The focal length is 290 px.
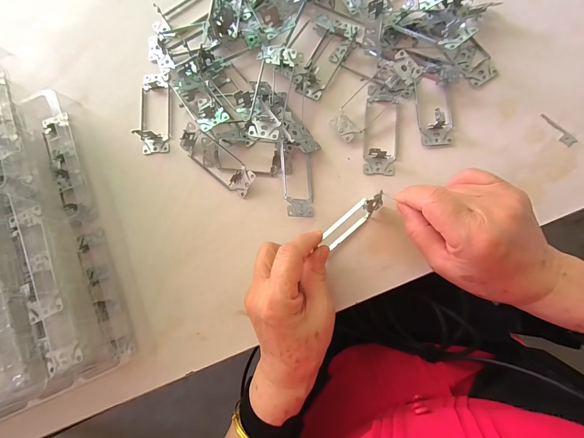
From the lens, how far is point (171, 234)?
336 millimetres

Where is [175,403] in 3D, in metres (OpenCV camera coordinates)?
(-0.393, 0.622, 0.970)

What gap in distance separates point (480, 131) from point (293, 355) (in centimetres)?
30.2

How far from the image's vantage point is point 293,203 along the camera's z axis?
30.5cm

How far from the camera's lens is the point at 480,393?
0.307 metres

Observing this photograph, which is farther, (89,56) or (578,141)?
(89,56)

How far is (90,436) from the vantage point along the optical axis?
98.2 cm

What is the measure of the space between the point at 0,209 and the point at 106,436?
43.96 inches

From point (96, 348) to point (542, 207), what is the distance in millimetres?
480

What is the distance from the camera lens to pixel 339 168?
0.326 metres

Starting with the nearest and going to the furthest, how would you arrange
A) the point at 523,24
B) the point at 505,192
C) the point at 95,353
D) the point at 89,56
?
the point at 505,192 < the point at 95,353 < the point at 523,24 < the point at 89,56

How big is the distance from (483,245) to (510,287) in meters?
0.051

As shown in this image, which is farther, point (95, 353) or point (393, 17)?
point (393, 17)

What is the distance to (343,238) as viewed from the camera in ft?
1.019

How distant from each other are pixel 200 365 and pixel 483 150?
0.381 m

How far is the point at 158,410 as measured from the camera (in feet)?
3.212

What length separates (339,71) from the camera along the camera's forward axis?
1.115 ft

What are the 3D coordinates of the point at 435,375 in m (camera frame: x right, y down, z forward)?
(0.154, 0.168, 0.309)

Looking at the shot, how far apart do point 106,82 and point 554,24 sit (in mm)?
541

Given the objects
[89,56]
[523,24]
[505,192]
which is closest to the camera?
[505,192]

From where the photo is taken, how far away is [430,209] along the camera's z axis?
22.7 centimetres

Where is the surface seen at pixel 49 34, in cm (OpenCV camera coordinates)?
(-31.6, -24.1, 37.6)

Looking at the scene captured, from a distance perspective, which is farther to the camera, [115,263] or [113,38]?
[113,38]
